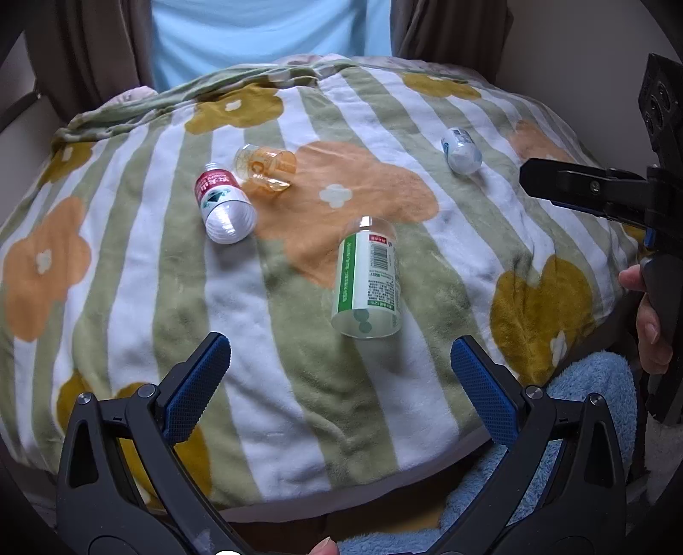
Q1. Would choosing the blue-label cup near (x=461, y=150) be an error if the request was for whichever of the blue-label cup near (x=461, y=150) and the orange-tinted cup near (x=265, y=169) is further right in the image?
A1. no

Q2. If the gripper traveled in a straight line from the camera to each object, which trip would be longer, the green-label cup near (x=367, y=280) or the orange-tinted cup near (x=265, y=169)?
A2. the orange-tinted cup

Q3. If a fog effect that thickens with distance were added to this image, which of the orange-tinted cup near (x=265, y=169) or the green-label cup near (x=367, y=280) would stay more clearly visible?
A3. the green-label cup

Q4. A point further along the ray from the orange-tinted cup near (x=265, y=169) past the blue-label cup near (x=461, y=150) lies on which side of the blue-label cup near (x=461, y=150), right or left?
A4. right

